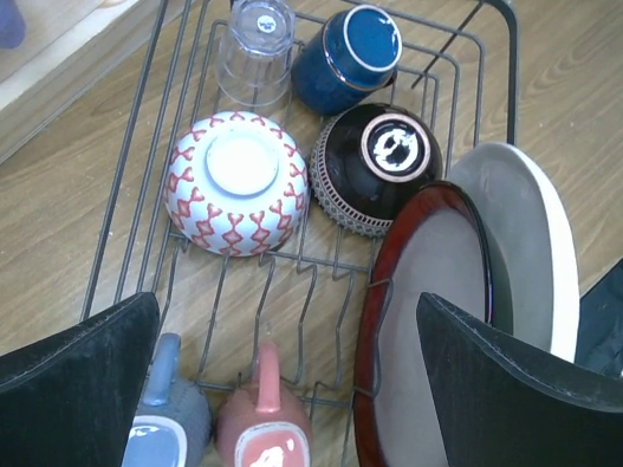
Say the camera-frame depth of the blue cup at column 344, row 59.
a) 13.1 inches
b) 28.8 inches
a
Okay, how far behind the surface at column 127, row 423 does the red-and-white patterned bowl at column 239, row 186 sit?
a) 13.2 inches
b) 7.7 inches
b
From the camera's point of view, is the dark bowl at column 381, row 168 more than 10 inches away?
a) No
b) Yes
b
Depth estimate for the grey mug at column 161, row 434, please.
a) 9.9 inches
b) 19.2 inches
a
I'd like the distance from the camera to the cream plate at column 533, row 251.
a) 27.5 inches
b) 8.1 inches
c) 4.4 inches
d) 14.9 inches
b
